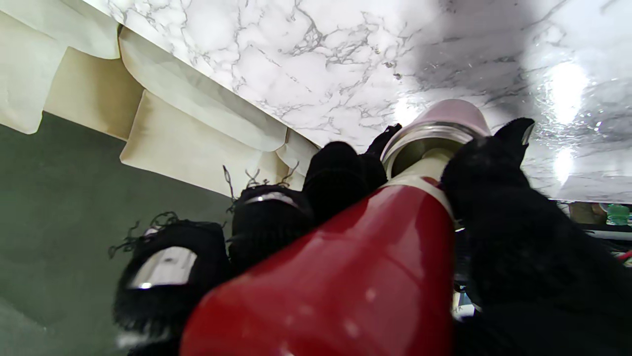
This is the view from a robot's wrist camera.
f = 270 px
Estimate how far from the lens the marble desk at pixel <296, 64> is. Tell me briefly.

Its depth is about 36.6 cm.

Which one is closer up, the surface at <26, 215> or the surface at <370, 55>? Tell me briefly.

The surface at <370, 55> is closer.

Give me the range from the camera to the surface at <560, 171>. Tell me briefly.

It's about 53.0 cm away.

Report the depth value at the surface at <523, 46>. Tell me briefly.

It's about 25.8 cm away.

